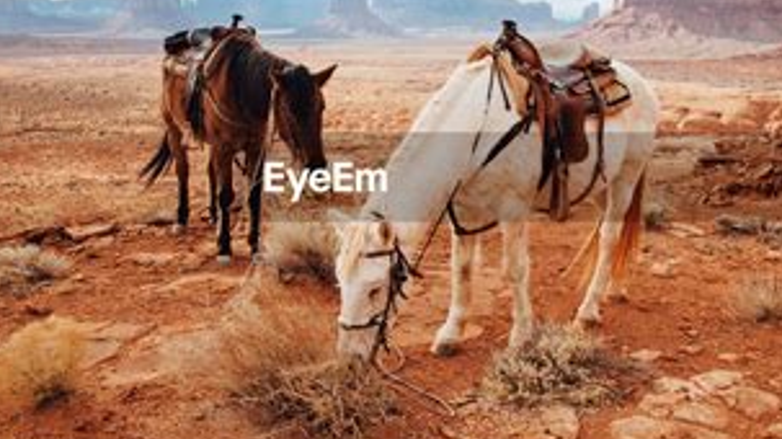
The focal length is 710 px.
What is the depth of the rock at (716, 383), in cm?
436.7
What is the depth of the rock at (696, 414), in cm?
398.6
